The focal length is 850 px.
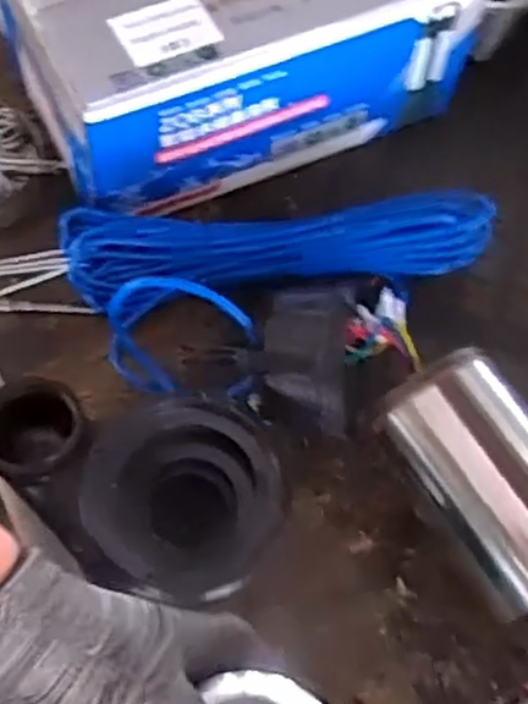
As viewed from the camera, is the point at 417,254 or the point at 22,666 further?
the point at 417,254

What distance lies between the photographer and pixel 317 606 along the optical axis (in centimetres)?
66.0

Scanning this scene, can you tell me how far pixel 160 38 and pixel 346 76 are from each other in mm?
182

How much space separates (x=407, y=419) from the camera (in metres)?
0.63

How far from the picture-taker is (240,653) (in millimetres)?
434

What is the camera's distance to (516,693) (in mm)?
645

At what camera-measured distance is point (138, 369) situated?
746 millimetres

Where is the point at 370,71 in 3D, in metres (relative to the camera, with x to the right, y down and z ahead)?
(0.100, -0.262, 0.790)

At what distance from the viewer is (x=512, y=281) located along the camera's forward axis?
81.3cm

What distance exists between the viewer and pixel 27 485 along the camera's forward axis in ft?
1.96

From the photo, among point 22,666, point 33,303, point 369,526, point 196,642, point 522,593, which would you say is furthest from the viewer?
point 33,303

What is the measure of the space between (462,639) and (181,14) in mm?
548

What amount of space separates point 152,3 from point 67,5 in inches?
2.74

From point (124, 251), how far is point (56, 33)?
0.19 meters

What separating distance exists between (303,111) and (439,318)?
229 millimetres

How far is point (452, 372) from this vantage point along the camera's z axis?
0.63 m

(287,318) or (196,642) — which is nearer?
(196,642)

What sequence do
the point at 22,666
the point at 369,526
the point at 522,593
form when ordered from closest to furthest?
the point at 22,666
the point at 522,593
the point at 369,526

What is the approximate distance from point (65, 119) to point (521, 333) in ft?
1.49

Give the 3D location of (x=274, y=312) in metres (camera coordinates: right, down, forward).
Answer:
(0.008, -0.031, 0.660)

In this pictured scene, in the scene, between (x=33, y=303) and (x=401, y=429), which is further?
(x=33, y=303)

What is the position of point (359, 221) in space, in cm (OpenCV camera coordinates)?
(8.6, -11.6, 75.7)

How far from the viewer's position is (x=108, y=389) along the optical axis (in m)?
0.74
